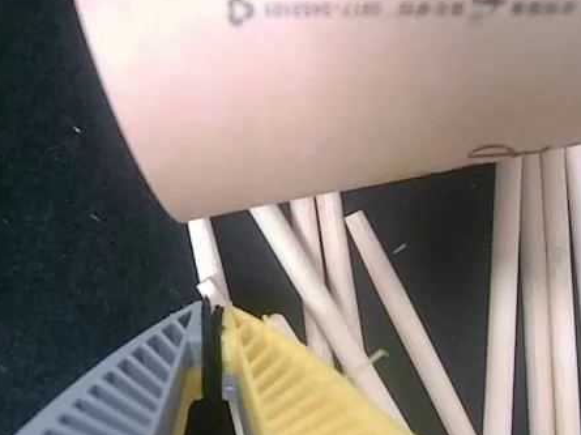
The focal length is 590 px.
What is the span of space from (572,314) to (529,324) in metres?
0.01

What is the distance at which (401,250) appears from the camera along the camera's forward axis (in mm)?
145

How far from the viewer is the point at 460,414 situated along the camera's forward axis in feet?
0.46

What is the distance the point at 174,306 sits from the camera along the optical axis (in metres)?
0.14

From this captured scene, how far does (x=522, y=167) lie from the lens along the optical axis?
152 mm

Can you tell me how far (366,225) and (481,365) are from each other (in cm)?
4.4

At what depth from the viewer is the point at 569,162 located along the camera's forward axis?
0.500ft

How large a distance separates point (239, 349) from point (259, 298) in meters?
0.03

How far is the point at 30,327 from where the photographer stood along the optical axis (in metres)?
0.13

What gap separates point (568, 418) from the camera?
0.476 feet

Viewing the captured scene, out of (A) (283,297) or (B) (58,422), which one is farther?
(A) (283,297)

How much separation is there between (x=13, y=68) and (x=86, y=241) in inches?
1.71

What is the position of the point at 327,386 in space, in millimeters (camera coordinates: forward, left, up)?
(102, -6, -29)

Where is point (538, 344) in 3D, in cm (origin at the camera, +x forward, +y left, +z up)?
(14.7, -6.0, -3.1)

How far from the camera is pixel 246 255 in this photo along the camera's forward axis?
0.456 ft

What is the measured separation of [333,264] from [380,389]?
31 millimetres

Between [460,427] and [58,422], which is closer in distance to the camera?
[58,422]

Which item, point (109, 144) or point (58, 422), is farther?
point (109, 144)

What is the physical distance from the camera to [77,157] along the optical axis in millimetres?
137

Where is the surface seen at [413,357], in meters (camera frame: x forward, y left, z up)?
(0.141, -0.029, -0.033)

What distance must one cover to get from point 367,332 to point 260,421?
0.05m
